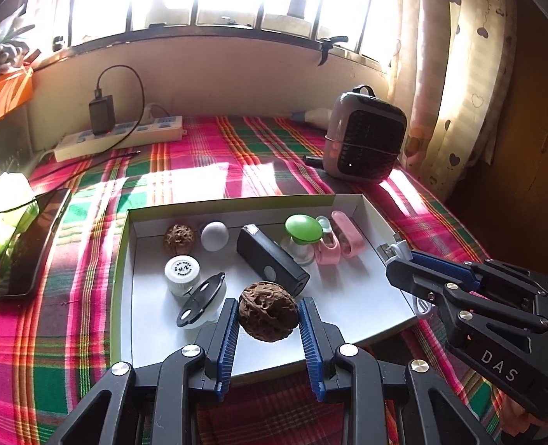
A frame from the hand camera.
Query: What depth would a depth sensor at the camera report for point (86, 216)? A rough figure will do. Answer in a sentence.
Result: It's roughly 211 millimetres from the lens.
Query: How distant is point (154, 330) from point (367, 89)? A rough figure will do. Tell me briefly.
Result: Somewhere around 412 millimetres.
Query: What's the range from the camera to point (418, 369)? A rough figure will do. Tell me briefly.
Result: About 59 millimetres from the camera.
Query: What is the depth value of point (154, 330)? A rough figure will do. Tell me briefly.
Result: Close to 141 millimetres.
Query: Point (323, 206) and point (412, 322): which one is nearer to the camera? Answer in a sentence.
Result: Point (412, 322) is closest.
